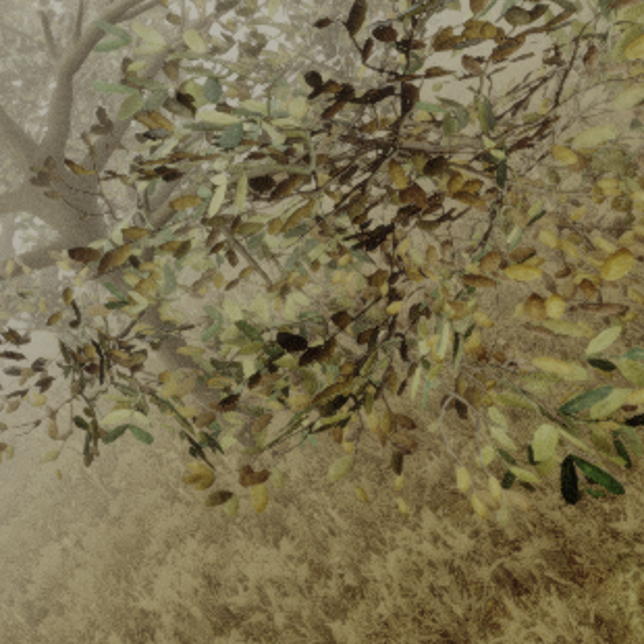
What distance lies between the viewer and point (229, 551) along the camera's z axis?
19.2 feet

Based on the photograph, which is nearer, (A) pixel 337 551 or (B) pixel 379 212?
(A) pixel 337 551

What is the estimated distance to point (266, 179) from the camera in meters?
2.71

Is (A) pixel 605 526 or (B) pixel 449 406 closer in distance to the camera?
(B) pixel 449 406

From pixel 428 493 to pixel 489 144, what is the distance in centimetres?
315

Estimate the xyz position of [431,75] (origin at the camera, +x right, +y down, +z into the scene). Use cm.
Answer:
(39, -93, 250)

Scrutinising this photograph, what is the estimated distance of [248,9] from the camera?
4149 mm

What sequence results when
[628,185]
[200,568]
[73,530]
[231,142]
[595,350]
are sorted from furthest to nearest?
[73,530] > [200,568] > [628,185] > [595,350] > [231,142]

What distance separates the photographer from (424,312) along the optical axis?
3459 mm

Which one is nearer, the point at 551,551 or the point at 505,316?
the point at 551,551

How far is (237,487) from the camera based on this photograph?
6.23 meters

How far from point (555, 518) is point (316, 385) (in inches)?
62.4

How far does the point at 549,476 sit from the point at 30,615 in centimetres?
646

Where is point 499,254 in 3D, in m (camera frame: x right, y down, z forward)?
(0.66, -0.29, 2.77)

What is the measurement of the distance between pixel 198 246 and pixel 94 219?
1.56 m

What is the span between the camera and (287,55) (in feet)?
14.0

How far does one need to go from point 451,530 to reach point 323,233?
2094mm

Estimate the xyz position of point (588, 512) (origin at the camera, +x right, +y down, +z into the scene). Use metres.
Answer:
(1.36, 0.97, 4.09)

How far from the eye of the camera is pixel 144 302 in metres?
2.92

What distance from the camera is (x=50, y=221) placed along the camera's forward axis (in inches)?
230

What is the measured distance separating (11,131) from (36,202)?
0.68 metres

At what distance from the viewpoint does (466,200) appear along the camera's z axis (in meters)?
2.45

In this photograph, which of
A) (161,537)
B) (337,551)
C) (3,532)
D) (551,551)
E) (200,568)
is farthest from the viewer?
(3,532)
